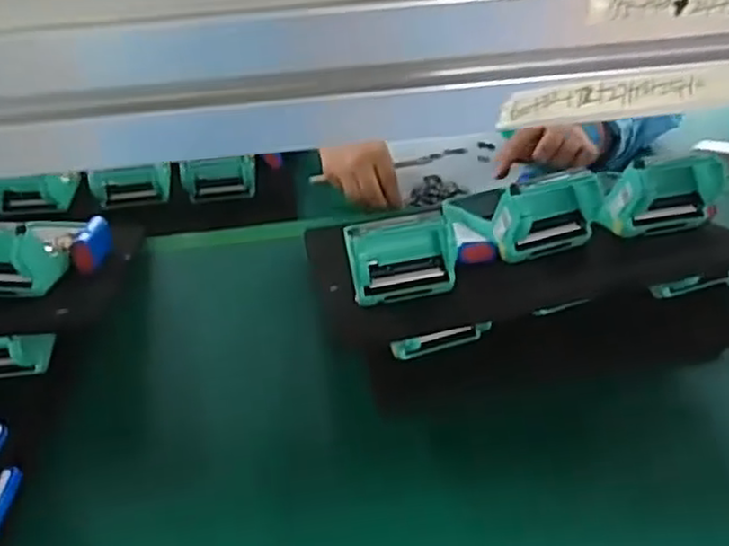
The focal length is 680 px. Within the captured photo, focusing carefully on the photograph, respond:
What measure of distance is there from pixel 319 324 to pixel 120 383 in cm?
18.9

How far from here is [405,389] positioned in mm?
656

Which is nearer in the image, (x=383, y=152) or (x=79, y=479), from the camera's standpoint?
(x=79, y=479)

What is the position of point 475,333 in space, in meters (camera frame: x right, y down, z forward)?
(0.095, 0.052, 0.591)

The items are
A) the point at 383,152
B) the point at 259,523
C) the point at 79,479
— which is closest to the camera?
the point at 79,479

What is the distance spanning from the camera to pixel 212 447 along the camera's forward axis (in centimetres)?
60.6

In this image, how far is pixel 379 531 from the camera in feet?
2.050

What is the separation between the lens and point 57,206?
32.14 inches

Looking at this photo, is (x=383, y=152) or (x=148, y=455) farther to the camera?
(x=383, y=152)

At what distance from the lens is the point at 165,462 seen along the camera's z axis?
1.933 ft

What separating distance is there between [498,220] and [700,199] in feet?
0.578

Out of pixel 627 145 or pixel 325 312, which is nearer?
pixel 325 312

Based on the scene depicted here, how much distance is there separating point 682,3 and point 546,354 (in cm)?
48.7

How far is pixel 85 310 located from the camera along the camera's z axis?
64.8 cm

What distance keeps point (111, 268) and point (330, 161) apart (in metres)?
0.269

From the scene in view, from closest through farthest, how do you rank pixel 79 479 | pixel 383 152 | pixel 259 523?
pixel 79 479
pixel 259 523
pixel 383 152

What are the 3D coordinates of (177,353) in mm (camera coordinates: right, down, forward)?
(-172, 74, 629)

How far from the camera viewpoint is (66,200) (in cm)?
82.8

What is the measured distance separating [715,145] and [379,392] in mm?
524

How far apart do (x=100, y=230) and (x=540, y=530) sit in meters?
0.493

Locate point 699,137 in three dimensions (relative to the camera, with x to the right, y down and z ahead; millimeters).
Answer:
(418, -169, 855)

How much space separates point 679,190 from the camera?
57.8cm

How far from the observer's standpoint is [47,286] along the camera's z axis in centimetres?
58.7
